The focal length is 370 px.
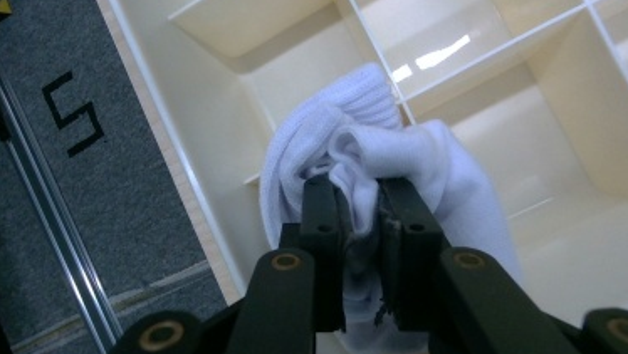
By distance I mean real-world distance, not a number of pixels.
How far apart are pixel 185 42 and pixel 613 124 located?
0.478 ft

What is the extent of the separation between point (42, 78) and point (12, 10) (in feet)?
0.641

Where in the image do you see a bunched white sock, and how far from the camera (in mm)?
[373, 156], 88 mm

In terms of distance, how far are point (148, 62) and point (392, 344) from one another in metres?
0.097

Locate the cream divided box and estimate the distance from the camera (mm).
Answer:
(507, 84), 148 mm

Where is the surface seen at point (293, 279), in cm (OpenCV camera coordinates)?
(-0.4, 1.8, 6.5)

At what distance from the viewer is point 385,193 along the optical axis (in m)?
0.089

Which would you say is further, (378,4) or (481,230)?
(378,4)

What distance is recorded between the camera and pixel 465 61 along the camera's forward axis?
0.501ft

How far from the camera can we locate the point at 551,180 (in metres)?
0.145

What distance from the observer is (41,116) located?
3.046 feet

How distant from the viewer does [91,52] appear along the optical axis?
892mm

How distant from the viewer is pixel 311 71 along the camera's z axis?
0.548 ft

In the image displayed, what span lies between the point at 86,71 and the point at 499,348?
106.2cm

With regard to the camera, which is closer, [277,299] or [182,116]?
[277,299]

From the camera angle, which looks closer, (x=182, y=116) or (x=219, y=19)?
(x=182, y=116)

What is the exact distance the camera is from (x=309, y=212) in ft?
0.268

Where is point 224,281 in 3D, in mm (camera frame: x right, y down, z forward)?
(-44, 51, 178)

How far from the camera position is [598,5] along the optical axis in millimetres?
108
